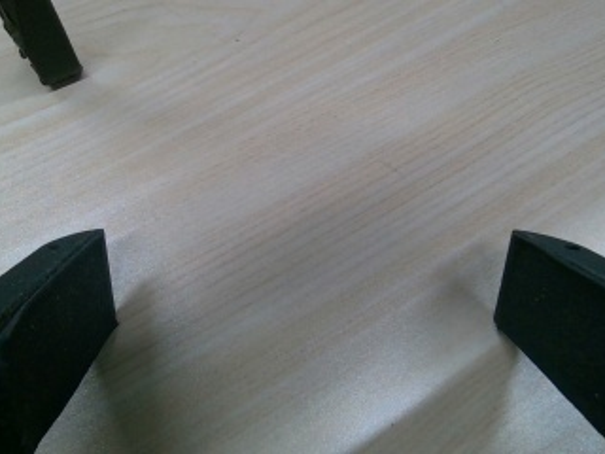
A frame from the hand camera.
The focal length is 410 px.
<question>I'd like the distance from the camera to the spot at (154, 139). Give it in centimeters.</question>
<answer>12.1 cm</answer>
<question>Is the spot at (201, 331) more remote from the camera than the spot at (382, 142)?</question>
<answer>No</answer>
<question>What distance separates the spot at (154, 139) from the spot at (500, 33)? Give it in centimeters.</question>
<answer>12.5 cm</answer>
